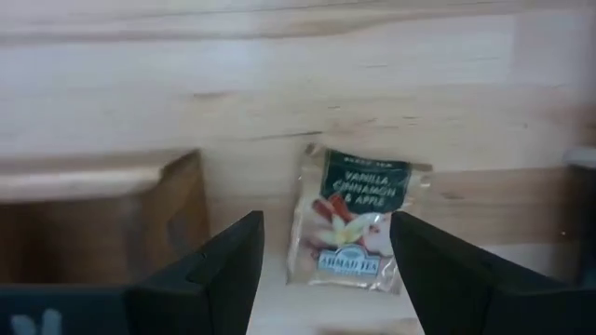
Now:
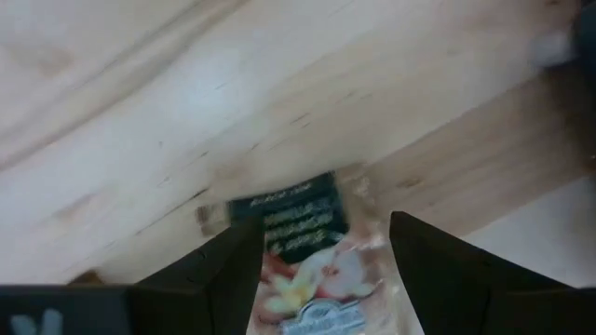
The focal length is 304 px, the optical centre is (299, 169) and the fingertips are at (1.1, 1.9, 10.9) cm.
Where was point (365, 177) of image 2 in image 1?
[429, 178]
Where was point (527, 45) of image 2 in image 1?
[569, 145]
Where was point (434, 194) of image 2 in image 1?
[461, 211]
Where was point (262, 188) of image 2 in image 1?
[358, 151]
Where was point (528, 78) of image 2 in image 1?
[557, 166]
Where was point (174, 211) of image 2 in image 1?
[288, 137]
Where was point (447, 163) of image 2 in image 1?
[479, 195]
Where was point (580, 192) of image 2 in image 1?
[543, 252]
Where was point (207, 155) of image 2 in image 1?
[335, 109]
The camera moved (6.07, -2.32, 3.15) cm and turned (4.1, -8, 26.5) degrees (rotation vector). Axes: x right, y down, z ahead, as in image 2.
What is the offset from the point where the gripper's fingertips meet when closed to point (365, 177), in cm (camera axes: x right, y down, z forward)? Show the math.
Same point in image 1: (429, 178)
Lens distortion: small
With the camera's turn undone = (429, 178) rotated by (-4.1, 8, -26.5) degrees = (475, 127)
Disparity in x = 475 - 365 = 110 px
Pixels from centre = 475 - 299 = 176 px
Depth = (focal length × move right - pixels from centre × move ahead) / disparity = (304 × 6.07 - 176 × 3.15) / 110 = (1845.28 - 554.4) / 110 = 1290.88 / 110 = 11.7 cm
Right of the camera = (x - centre x) × depth / focal length = (365 - 299) × 11.7 / 304 = 2.5 cm
Down from the camera = (y - centre y) × depth / focal length = (177 - 169) × 11.7 / 304 = 0.3 cm
Offset = (right, down, depth) - fingertips = (2.5, 0.3, 11.7) - (1.1, 1.9, 10.9) = (1.4, -1.6, 0.8) cm
Between the fingers? maybe
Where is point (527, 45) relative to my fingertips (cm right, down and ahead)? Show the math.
Same point in image 1: (569, 145)
Lens distortion: small
With the camera's turn undone = (569, 145) rotated by (-4.1, 8, -26.5) degrees = (607, 22)
Disparity in x = 607 - 527 = 80 px
Pixels from centre = 607 - 299 = 308 px
Depth = (focal length × move right - pixels from centre × move ahead) / disparity = (304 × 6.07 - 308 × 3.15) / 80 = (1845.28 - 970.2) / 80 = 875.08 / 80 = 10.9 cm
Right of the camera ≈ 8.3 cm
Down from the camera ≈ -4.6 cm
Offset = (right, down, depth) - fingertips = (8.3, -4.6, 10.9) - (1.1, 1.9, 10.9) = (7.2, -6.5, 0.0) cm
Between the fingers? no
